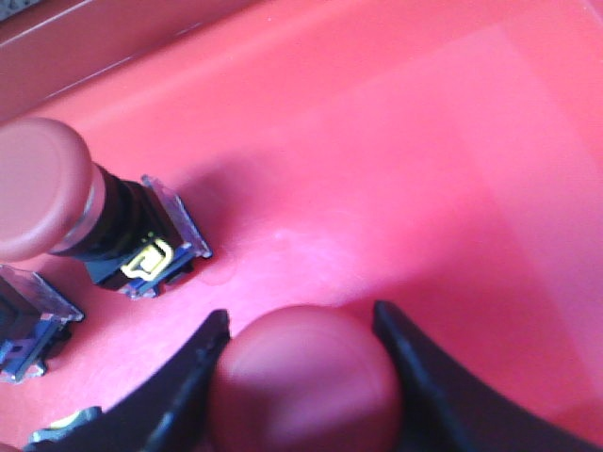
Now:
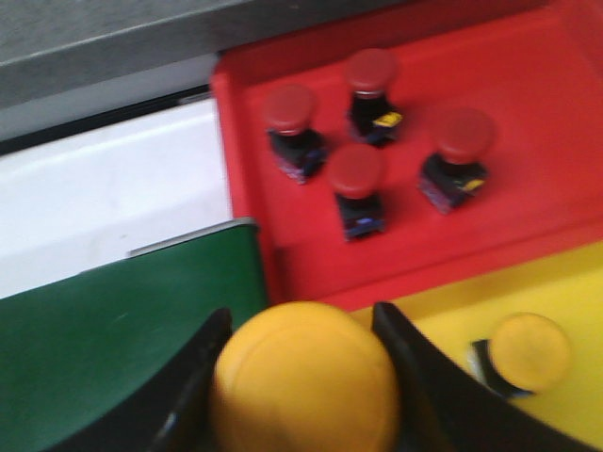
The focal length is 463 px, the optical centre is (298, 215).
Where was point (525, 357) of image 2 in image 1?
out of view
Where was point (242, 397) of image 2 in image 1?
moved
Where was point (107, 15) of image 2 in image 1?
out of view
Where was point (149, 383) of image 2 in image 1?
on the gripper
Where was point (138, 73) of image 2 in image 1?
out of view
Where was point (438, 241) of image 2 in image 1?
out of view
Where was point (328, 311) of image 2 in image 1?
moved
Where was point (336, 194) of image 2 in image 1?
out of view
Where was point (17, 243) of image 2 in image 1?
out of view
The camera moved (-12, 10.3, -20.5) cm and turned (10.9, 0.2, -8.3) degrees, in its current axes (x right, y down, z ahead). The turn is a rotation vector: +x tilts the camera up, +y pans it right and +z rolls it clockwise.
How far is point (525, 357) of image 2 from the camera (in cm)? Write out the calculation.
In image 1: out of view, so can't triangulate
Estimated depth ≈ 22.6 cm
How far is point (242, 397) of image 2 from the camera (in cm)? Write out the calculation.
In image 1: it moved, so can't triangulate
Estimated depth ≈ 8.2 cm
